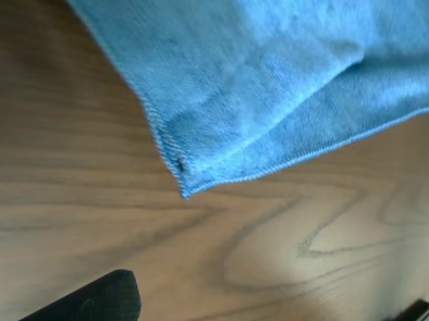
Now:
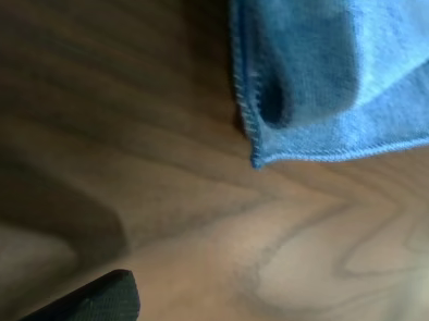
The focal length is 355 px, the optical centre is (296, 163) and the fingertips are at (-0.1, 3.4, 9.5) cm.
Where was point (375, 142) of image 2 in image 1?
[284, 158]
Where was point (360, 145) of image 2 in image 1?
[271, 163]
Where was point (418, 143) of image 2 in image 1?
[325, 150]
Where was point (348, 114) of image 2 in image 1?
[255, 145]
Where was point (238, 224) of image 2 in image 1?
[194, 233]
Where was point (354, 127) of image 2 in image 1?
[262, 153]
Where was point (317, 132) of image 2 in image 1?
[233, 162]
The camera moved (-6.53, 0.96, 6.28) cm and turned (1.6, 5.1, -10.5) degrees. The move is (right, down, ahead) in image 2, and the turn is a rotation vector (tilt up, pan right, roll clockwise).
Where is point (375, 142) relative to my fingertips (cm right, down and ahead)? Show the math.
Match in image 1: (284, 158)
Lens distortion: small
Corrected for the turn = (284, 158) rotated by (-1.6, -5.1, 10.5) degrees = (253, 163)
Shift in x = 253 - 375 = -122 px
Pixels from centre = 253 - 296 = -43 px
Depth = (focal length * move right - pixels from centre * move ahead) / shift = (355 * (-6.53) - (-43) * 6.28) / (-122) = (-2318.15 - (-270.04)) / (-122) = -2048.11 / (-122) = 16.8 cm
Right of the camera = (x - centre x) * depth / focal length = (375 - 296) * 16.8 / 355 = 3.7 cm
Down from the camera = (y - centre y) * depth / focal length = (142 - 163) * 16.8 / 355 = -1.0 cm
Offset = (right, down, depth) - fingertips = (3.7, -1.0, 16.8) - (-0.1, 3.4, 9.5) = (3.8, -4.4, 7.3) cm
Between the fingers? no
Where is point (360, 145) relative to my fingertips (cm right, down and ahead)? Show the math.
Match in image 1: (271, 163)
Lens distortion: small
Corrected for the turn = (271, 163) rotated by (-1.6, -5.1, 10.5) degrees = (239, 165)
Shift in x = 239 - 360 = -121 px
Pixels from centre = 239 - 296 = -57 px
Depth = (focal length * move right - pixels from centre * move ahead) / shift = (355 * (-6.53) - (-57) * 6.28) / (-121) = (-2318.15 - (-357.96)) / (-121) = -1960.19 / (-121) = 16.2 cm
Right of the camera = (x - centre x) * depth / focal length = (360 - 296) * 16.2 / 355 = 2.9 cm
Down from the camera = (y - centre y) * depth / focal length = (145 - 163) * 16.2 / 355 = -0.8 cm
Offset = (right, down, depth) - fingertips = (2.9, -0.8, 16.2) - (-0.1, 3.4, 9.5) = (3.0, -4.2, 6.7) cm
Between the fingers? no
